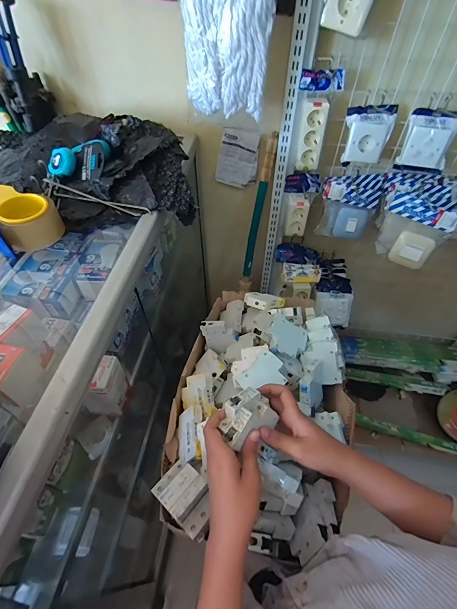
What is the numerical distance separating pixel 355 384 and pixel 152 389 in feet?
2.898

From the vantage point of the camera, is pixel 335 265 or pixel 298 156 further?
pixel 335 265

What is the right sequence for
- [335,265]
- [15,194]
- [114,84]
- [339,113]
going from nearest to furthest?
[15,194] → [339,113] → [114,84] → [335,265]

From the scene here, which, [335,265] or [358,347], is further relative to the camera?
[358,347]

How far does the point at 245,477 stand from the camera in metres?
0.323

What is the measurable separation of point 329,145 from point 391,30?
9.61 inches

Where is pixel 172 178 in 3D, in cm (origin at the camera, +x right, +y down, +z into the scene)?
(-11.5, -25.7, 62.5)

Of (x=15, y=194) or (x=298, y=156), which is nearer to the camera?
(x=15, y=194)

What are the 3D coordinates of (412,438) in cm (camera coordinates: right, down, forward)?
(74.2, 54.0, 122.8)

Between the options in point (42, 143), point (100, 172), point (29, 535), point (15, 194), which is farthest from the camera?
point (42, 143)

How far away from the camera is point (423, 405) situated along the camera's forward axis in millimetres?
1322

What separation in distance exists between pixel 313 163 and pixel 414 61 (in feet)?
0.934

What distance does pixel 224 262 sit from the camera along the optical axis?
1230 mm

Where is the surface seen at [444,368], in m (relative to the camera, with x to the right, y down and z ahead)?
(0.942, 0.281, 1.333)

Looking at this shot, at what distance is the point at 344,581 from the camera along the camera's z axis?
30.0 cm

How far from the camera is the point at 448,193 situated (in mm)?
758

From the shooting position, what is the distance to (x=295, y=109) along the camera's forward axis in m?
0.729

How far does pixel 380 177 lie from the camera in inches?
32.50

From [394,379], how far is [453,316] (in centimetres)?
38.3

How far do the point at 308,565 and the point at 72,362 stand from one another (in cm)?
37.4

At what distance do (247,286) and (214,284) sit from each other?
22.9 cm

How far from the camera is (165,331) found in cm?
118.5

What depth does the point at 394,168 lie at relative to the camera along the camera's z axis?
2.688 ft
